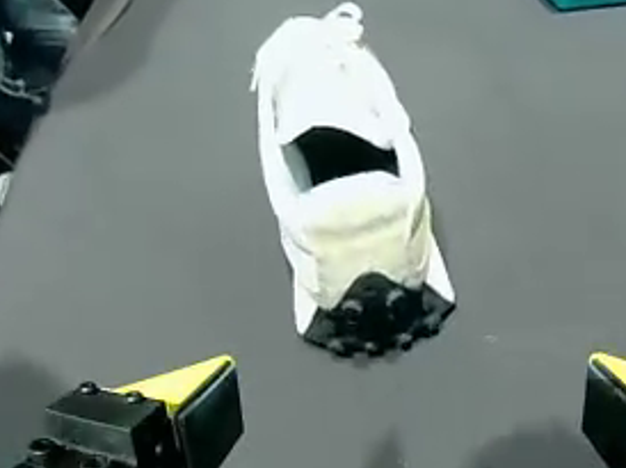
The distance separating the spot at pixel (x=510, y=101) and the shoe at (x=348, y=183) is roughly 243 mm.
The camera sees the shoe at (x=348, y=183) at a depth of 194 mm.
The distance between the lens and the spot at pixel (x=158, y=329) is 315 mm.
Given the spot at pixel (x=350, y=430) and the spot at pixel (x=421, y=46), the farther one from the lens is the spot at pixel (x=421, y=46).
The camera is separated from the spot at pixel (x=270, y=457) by 252 mm.
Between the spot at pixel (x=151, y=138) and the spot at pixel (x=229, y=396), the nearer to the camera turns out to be the spot at pixel (x=229, y=396).
